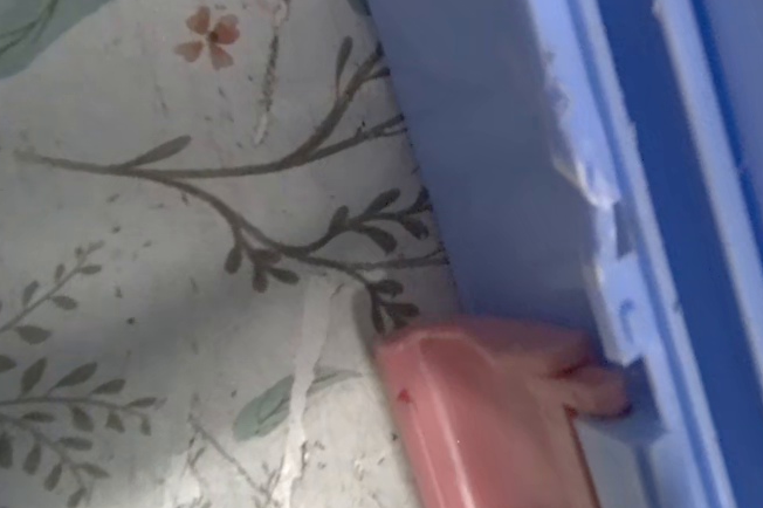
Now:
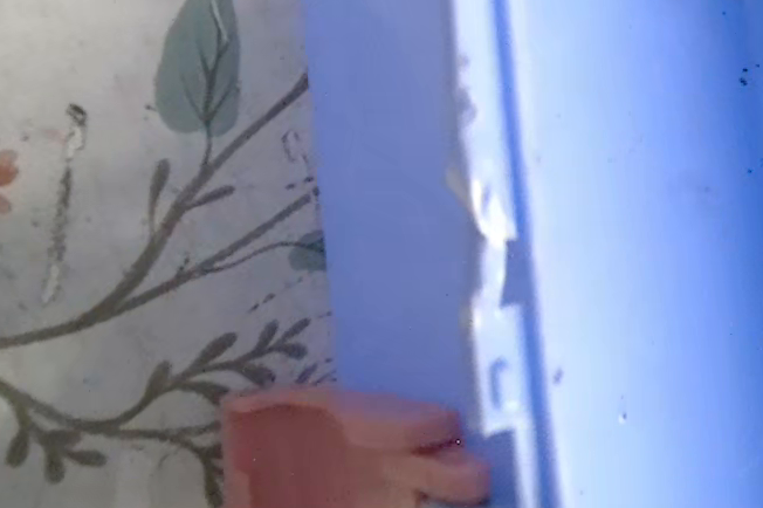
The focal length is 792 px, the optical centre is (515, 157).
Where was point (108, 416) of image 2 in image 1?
[300, 244]
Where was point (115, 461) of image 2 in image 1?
[304, 282]
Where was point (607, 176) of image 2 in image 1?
hidden
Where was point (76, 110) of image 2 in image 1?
out of view
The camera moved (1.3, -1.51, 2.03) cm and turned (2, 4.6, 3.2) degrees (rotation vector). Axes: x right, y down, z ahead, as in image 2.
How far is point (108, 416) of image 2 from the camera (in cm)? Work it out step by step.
In image 1: (300, 244)
Lens distortion: small, but non-square pixels can throw off triangulation
Depth by eye ≈ 12.5 cm
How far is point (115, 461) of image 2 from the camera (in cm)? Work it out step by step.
In image 1: (304, 282)
Lens distortion: small, but non-square pixels can throw off triangulation
Depth by eye ≈ 12.5 cm
